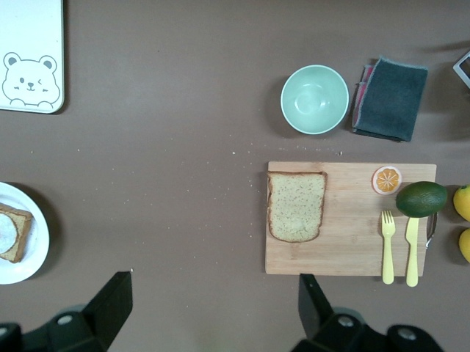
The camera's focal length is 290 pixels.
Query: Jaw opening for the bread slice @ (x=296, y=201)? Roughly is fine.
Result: The bread slice @ (x=296, y=201): about 0.11 metres.
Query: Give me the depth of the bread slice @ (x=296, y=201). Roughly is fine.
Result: It's 0.55 metres away.
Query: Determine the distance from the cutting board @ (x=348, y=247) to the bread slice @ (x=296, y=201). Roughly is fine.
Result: My estimate is 0.15 metres.
